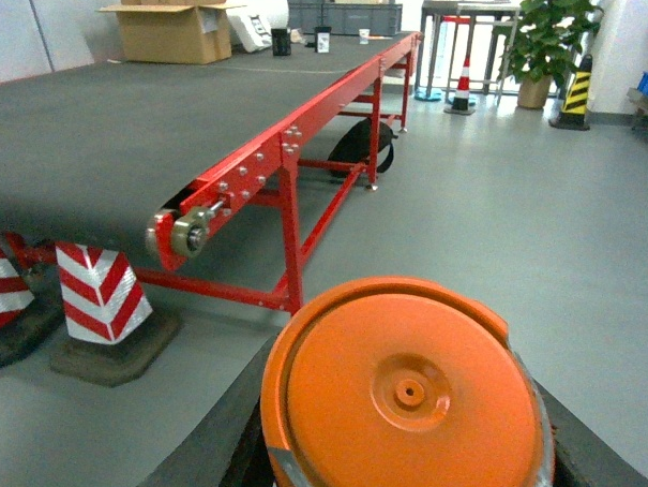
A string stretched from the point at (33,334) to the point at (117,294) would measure 0.4 metres.
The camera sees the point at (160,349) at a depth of 1.5 metres.
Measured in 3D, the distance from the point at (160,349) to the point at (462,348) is 1.6 metres.
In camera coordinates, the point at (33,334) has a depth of 1.5 metres.
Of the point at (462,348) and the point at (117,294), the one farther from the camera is the point at (117,294).
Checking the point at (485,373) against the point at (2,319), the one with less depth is the point at (485,373).
